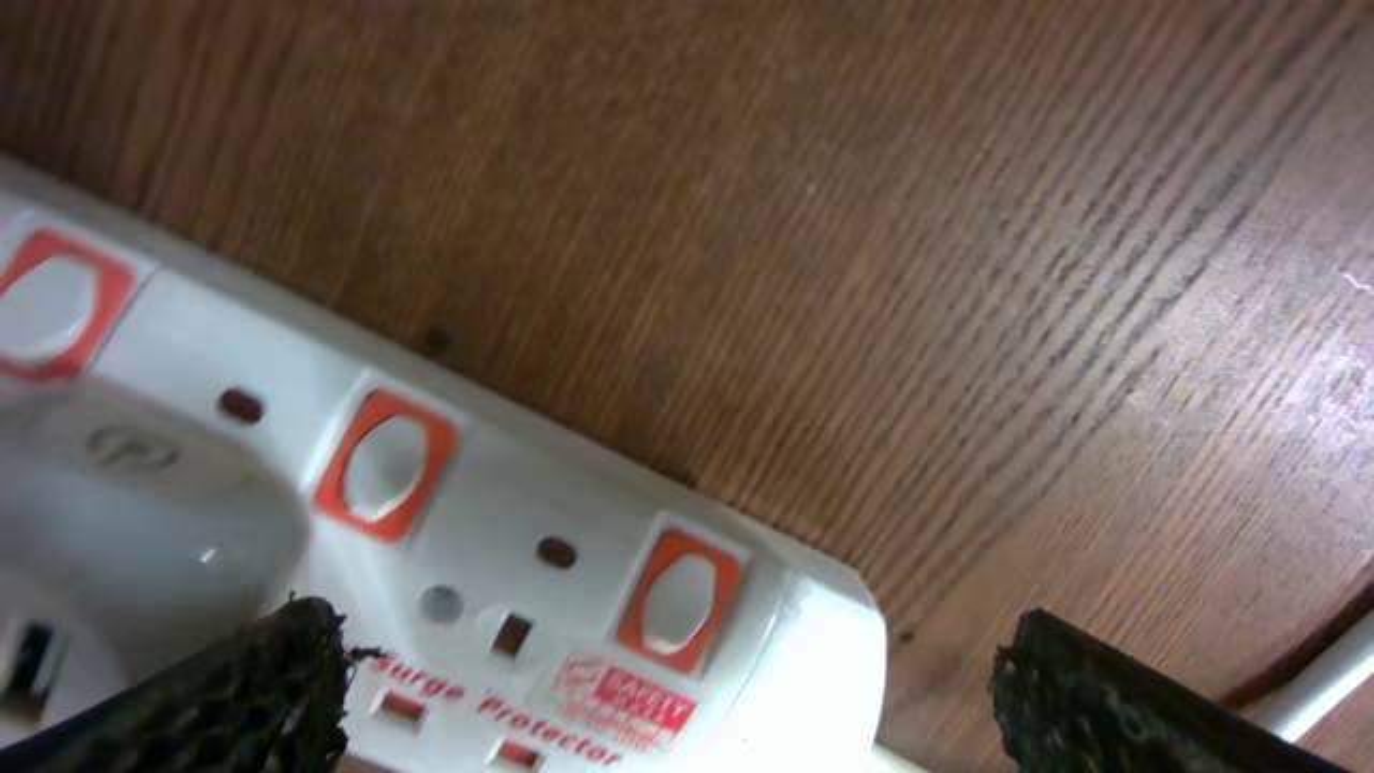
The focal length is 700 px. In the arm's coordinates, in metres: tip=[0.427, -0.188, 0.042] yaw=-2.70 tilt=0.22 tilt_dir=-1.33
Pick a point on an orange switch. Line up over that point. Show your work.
Orange switch: pixel (690, 580)
Where the gripper would land: (673, 554)
Error right in the picture: about 0.003 m
Error up in the picture: about -0.005 m
Picture right, in the arm's axes = (cos(yaw), sin(yaw)) = (cos(-2.70), sin(-2.70)) = (-0.904, -0.427)
Picture up, in the arm's axes = (-sin(yaw), cos(yaw)) = (0.427, -0.904)
Move = error right * picture right + error up * picture up = 0.003 * (-0.904, -0.427) + (-0.005) * (0.427, -0.904) = (-0.005, 0.003) m
Target = tip + move = (0.427, -0.188) + (-0.005, 0.003) = (0.422, -0.185) m
Distance to move = sqrt((-0.005)^2 + 0.003^2) = 0.006 m
Already lined up (within 0.02 m)? 0.006 < 0.02, so yes
